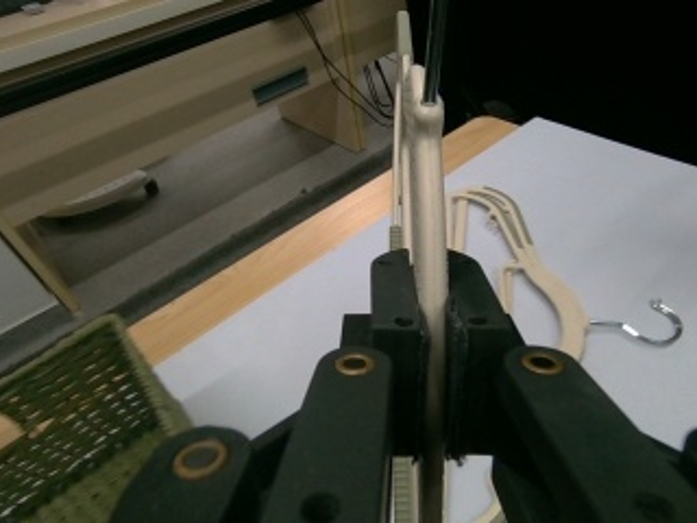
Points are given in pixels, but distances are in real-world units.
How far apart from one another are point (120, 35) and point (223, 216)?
2.185ft

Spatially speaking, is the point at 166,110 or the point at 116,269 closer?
the point at 166,110

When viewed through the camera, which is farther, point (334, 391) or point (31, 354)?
point (31, 354)

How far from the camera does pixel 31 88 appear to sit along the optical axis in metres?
0.896

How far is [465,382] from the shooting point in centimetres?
7.9

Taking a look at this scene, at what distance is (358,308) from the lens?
1.570ft

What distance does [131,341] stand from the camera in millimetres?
334

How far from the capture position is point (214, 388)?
437 millimetres

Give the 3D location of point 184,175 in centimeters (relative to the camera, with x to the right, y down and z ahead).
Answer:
(-67.6, -35.6, 198.9)

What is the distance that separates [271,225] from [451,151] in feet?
3.362

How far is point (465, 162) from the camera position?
67.1 cm

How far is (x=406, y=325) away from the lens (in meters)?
0.081

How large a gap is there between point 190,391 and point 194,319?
0.367ft

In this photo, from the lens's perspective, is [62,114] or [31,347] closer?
[62,114]

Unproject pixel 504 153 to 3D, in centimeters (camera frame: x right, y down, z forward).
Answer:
(21.6, -14.9, 64.3)

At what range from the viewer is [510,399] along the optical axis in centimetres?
6.8

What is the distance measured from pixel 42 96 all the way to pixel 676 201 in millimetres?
1054
